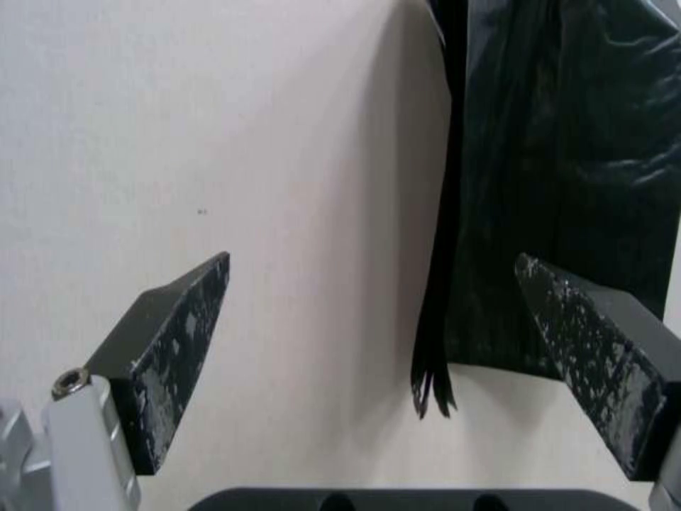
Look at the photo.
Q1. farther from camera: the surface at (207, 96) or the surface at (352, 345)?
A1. The surface at (352, 345)

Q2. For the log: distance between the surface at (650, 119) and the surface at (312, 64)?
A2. 0.294 m

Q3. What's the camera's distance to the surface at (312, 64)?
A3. 0.314 m

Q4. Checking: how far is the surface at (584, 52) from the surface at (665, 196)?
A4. 0.120 m

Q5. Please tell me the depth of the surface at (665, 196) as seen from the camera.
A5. 0.302 m

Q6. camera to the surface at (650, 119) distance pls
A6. 0.295 m

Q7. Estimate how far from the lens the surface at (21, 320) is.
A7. 0.308 m

